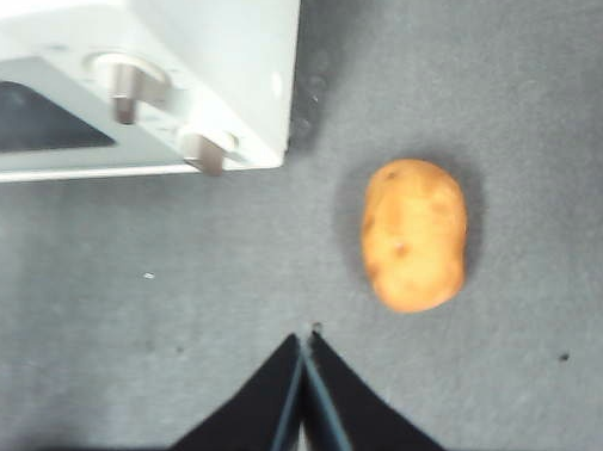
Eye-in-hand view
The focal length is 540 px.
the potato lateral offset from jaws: right by 5.9 centimeters
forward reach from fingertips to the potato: 16.4 centimeters
